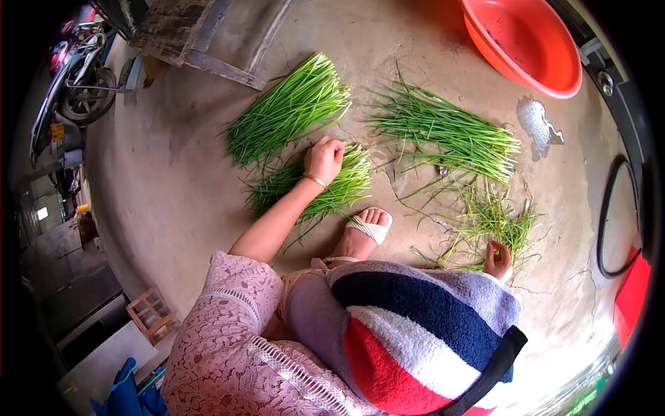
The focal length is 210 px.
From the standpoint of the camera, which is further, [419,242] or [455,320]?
[419,242]

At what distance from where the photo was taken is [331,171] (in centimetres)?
41.9

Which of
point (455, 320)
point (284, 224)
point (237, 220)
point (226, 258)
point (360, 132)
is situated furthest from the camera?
point (237, 220)

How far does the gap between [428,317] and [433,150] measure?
0.391 meters

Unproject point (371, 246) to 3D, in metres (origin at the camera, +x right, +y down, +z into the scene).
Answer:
(0.093, 0.083, 0.476)

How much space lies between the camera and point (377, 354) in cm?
12.4

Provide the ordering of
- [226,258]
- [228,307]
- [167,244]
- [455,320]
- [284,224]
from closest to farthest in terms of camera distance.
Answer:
[455,320] → [228,307] → [226,258] → [284,224] → [167,244]

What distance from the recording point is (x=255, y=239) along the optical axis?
33.2 cm

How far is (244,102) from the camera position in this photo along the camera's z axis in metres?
0.517

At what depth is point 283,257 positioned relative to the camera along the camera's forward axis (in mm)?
626

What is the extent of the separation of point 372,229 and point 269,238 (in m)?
0.232

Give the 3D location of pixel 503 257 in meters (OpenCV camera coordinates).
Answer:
(0.350, 0.096, 0.320)

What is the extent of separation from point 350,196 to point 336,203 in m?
0.044

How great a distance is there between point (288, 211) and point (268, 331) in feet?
0.695

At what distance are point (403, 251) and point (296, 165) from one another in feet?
1.121

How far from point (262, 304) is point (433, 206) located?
16.08 inches

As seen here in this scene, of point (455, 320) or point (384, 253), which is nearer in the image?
point (455, 320)

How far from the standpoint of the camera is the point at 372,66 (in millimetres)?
400

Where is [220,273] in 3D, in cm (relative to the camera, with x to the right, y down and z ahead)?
(-14.1, 8.2, 23.9)

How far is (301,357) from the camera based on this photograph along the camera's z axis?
0.493 feet

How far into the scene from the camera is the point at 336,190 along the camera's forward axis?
464mm

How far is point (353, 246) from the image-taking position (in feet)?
1.553
